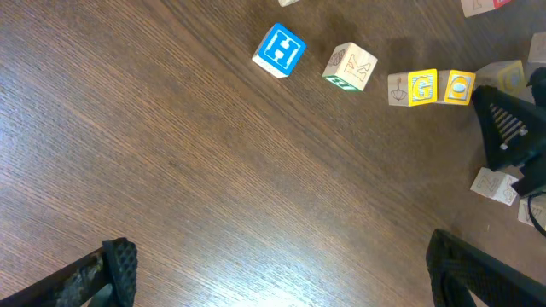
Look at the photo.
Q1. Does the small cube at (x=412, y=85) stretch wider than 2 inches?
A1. no

